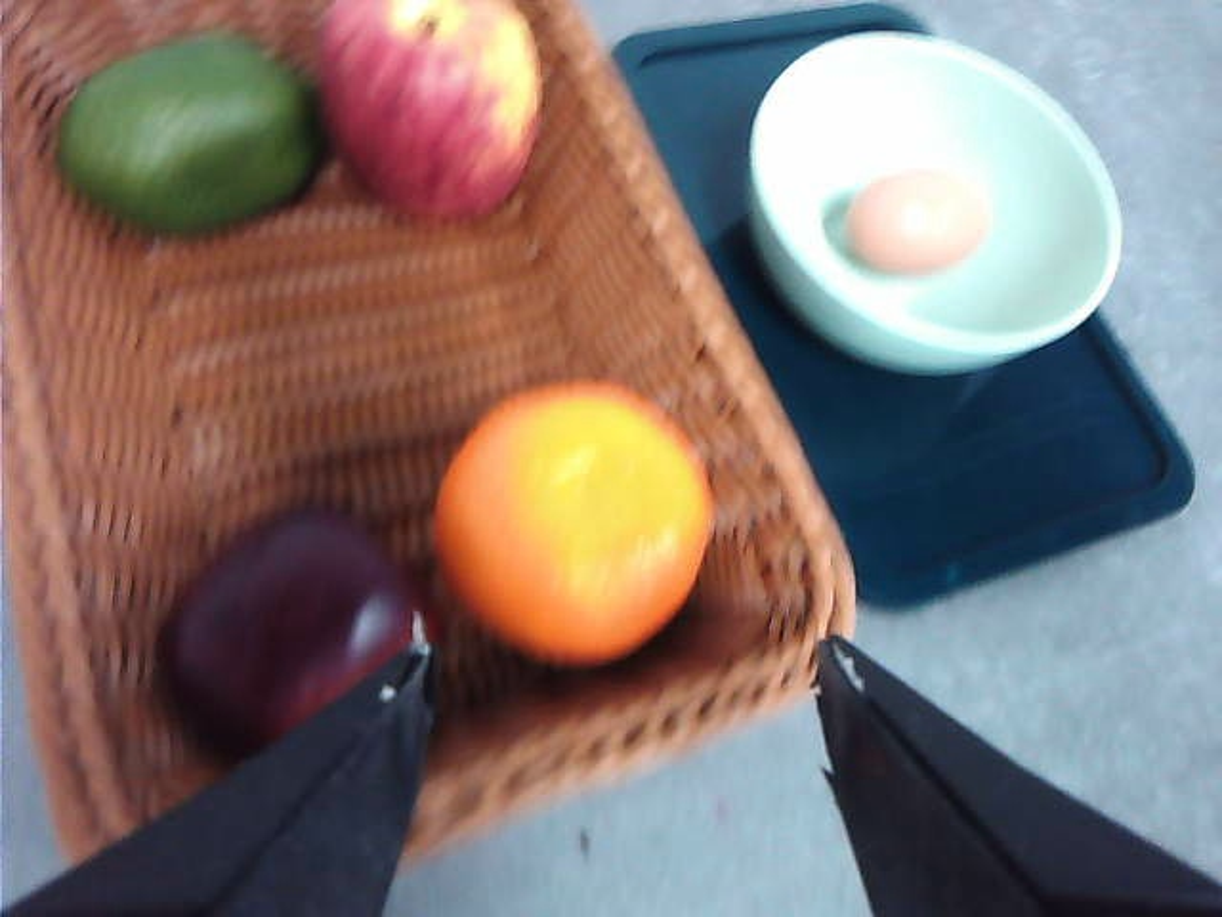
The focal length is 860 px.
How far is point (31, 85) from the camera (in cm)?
27.5
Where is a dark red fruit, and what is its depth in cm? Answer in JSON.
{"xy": [302, 610], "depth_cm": 20.3}
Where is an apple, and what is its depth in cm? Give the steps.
Position in the image: (430, 86)
Edges: (323, 108), (537, 108)
Apparent span = 537 - 323 = 214 px
Physical span ≈ 6.7 cm
Depth = focal length · physical span / apparent span = 860 · 6.7 / 214 = 26.9 cm
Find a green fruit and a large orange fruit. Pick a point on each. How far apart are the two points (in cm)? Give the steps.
Green fruit: at (193, 134), depth ≈ 26.0 cm
Large orange fruit: at (575, 501), depth ≈ 22.6 cm
Gap in the image plane ≈ 15.9 cm
Depth gap = 26.0 - 22.6 = 3.4 cm
Distance = √(gap in the image plane² + depth gap²) = √(15.9² + 3.4²) = 16.3 cm
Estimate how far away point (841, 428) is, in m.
0.332
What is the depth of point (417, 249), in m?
0.317
